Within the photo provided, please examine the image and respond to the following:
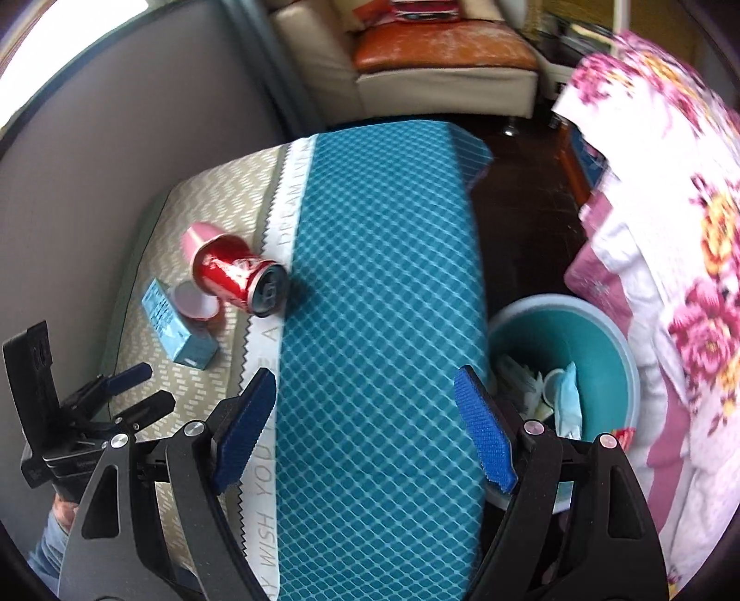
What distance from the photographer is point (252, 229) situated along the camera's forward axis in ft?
1.083

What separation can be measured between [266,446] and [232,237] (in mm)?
207

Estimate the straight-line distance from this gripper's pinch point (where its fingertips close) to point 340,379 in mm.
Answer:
111

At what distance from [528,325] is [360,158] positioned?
0.292 metres

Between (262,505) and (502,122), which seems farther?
(502,122)

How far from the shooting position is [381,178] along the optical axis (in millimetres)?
308

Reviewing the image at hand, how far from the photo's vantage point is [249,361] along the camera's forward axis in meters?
0.260

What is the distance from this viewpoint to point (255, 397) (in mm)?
91

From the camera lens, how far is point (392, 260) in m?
0.264

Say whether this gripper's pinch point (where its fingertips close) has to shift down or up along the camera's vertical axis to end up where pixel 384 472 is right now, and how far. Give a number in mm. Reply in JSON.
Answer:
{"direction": "down", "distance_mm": 101}

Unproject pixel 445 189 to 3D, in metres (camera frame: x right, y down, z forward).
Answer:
(0.085, -0.117, 0.280)

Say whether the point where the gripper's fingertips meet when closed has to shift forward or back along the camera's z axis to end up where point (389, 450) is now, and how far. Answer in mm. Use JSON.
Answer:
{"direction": "forward", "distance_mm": 71}

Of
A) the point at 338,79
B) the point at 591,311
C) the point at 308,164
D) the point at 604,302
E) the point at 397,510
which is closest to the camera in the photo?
the point at 397,510

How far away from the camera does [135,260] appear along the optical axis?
1.315 feet

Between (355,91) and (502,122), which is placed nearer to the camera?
(355,91)

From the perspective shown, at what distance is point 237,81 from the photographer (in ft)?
2.298

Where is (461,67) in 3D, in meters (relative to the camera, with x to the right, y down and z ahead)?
(0.310, -0.747, 0.650)

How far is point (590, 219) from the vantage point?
43.7cm

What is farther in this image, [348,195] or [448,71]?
[448,71]

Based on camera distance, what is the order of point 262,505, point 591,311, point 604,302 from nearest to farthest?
point 262,505 < point 591,311 < point 604,302

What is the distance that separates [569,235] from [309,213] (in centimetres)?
83.1

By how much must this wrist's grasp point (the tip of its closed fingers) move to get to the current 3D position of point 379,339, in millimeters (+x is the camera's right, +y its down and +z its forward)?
(11, -2, 109)

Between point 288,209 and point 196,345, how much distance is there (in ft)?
0.622

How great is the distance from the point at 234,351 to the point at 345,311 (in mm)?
127

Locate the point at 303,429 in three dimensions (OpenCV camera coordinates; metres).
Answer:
(-0.053, 0.113, 0.223)

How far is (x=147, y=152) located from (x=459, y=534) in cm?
84.1

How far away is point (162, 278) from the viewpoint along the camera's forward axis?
13.85 inches
